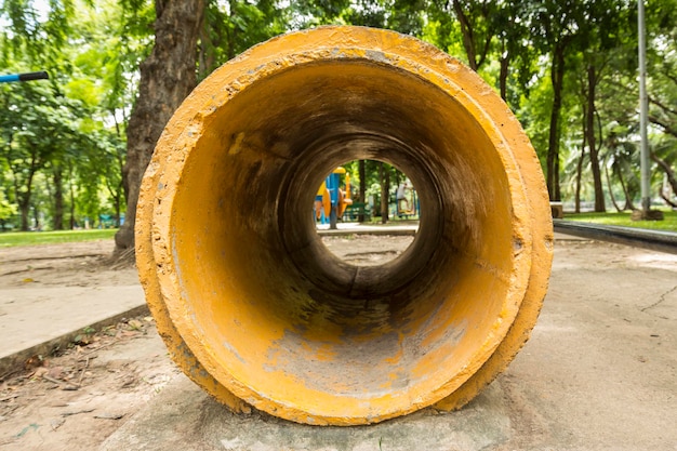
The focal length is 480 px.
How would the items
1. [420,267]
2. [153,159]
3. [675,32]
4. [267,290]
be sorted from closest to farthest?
[153,159]
[267,290]
[420,267]
[675,32]

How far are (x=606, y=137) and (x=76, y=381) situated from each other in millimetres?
39173

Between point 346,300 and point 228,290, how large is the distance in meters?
1.87

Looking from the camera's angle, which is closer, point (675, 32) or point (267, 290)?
point (267, 290)

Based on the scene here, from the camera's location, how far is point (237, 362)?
1.86 metres

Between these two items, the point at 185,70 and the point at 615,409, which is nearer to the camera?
the point at 615,409

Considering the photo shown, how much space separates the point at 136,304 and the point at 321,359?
2.41 metres

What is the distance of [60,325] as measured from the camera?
11.1 ft

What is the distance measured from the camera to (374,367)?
2.24m

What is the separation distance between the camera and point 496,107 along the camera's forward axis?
1840mm

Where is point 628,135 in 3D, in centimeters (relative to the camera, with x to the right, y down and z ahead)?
(2184, -675, 3581)

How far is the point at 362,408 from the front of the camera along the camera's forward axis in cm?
181

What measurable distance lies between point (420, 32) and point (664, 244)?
13.5m

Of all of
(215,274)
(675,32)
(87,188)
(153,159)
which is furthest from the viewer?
(87,188)

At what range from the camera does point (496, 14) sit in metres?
12.5

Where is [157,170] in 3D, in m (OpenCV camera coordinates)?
(-0.70, -0.21, 1.84)

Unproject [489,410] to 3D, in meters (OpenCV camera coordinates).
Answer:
(0.64, 0.78, 2.01)

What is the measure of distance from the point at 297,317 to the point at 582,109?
23.7 m

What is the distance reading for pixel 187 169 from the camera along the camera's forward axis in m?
1.86

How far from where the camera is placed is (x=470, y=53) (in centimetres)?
1244

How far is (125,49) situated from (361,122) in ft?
35.3

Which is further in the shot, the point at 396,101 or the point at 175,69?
the point at 175,69

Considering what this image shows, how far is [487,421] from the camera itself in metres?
1.93
